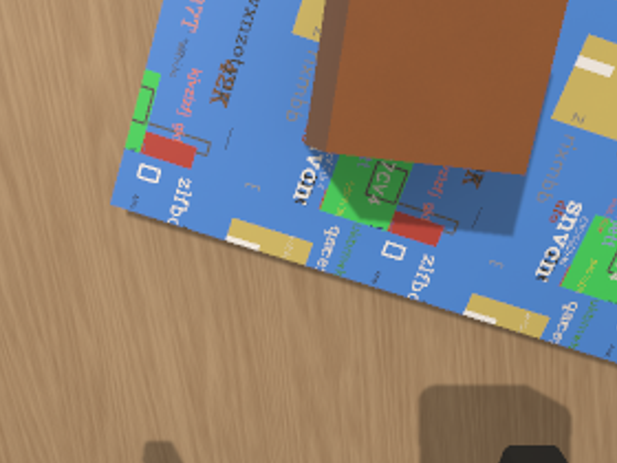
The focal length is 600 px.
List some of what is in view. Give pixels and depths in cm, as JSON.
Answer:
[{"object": "block", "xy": [437, 51], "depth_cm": 13.8}]

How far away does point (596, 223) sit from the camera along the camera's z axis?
19.8 cm

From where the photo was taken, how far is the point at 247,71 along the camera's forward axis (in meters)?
0.177

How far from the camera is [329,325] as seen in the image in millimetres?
205

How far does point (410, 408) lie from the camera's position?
21.4 centimetres

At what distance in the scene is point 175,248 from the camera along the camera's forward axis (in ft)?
0.635

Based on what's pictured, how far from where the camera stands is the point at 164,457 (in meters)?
0.207

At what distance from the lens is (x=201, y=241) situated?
0.194 m

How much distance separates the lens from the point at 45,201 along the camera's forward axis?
0.608 feet
